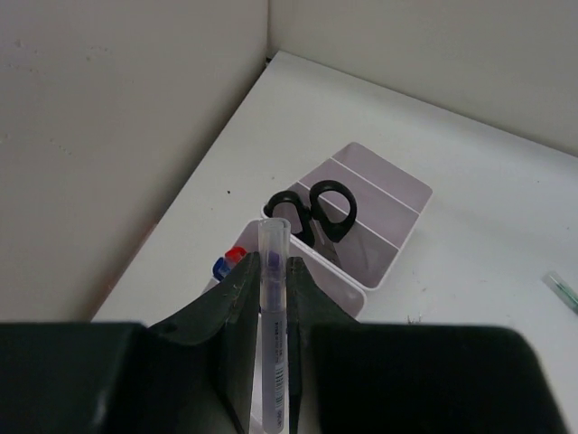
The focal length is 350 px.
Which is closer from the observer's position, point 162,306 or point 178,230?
point 162,306

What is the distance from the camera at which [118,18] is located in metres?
0.24

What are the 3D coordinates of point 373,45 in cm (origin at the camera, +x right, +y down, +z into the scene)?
(10.8, -21.7, 43.1)

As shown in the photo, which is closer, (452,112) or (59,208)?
(59,208)

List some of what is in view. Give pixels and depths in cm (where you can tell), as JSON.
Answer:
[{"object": "white organiser", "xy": [397, 185], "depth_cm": 34.4}, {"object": "thin clear-capped pen", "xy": [273, 298]}]

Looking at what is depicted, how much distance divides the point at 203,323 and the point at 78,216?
254 millimetres

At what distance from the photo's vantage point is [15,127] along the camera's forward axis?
203mm

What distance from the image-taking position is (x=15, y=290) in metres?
0.25

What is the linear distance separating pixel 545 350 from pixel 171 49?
0.44 metres

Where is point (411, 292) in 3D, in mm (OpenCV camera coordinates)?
(127, 71, 356)

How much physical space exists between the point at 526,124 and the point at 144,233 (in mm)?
477

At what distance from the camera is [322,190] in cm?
23.3

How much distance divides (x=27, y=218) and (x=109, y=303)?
0.450ft

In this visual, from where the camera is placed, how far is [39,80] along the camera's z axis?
20.5 centimetres

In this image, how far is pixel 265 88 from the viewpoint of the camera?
1.534 feet

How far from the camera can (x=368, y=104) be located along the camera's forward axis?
1.511 feet

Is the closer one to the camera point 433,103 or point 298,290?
point 298,290

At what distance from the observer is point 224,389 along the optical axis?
0.07m
